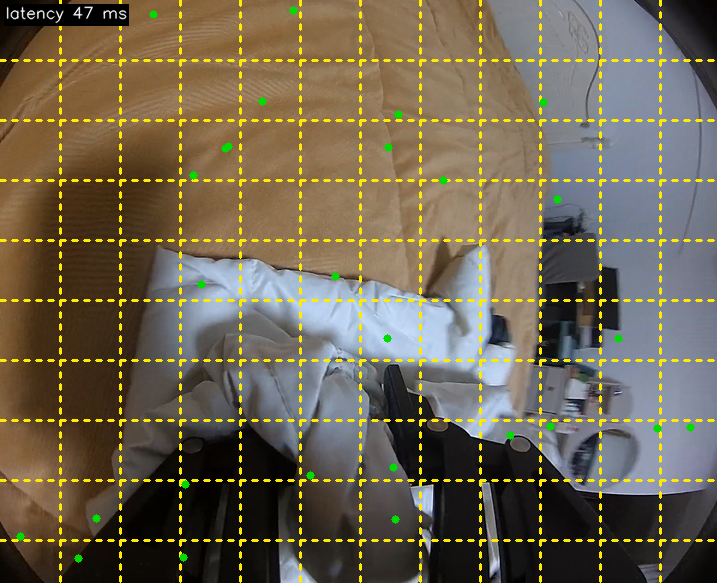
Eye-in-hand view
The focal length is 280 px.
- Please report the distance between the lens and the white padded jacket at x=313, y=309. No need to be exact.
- 15 centimetres.
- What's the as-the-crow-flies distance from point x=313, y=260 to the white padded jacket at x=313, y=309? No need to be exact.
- 4 centimetres.
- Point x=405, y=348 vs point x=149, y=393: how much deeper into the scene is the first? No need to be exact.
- 12 centimetres.
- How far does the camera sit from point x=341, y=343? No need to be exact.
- 16 centimetres.
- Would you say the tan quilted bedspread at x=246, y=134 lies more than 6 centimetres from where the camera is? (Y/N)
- Y.
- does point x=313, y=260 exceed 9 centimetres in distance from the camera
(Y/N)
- Y.
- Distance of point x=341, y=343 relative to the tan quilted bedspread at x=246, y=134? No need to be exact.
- 14 centimetres.
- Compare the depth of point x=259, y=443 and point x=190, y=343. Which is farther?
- Point x=190, y=343.
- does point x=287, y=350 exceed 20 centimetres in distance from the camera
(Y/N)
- N.
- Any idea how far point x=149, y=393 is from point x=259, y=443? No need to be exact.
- 6 centimetres.
